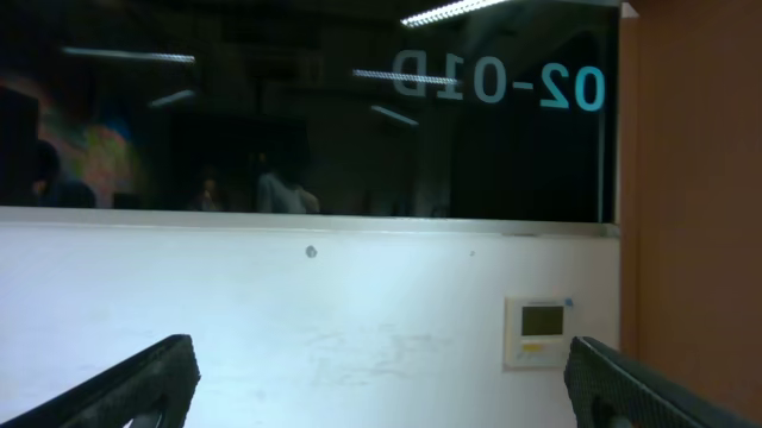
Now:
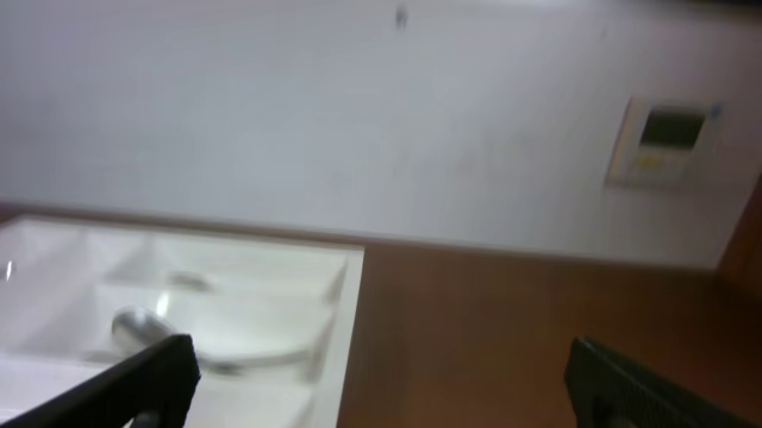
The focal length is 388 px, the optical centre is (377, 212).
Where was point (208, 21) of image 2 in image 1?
[138, 264]
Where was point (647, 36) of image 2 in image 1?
[504, 252]
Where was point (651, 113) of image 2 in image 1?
[523, 309]
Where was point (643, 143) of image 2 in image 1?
[524, 333]
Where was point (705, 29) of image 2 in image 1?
[542, 245]
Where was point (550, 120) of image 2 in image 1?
[446, 322]
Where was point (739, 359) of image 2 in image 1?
out of view
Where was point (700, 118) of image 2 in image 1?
[560, 308]
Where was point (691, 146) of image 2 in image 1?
[560, 332]
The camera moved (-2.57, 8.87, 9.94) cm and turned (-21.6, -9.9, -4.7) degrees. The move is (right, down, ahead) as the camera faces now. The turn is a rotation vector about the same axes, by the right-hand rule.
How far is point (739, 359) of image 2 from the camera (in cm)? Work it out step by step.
Same point in image 1: out of view, so can't triangulate
Estimated depth ≈ 43.0 cm
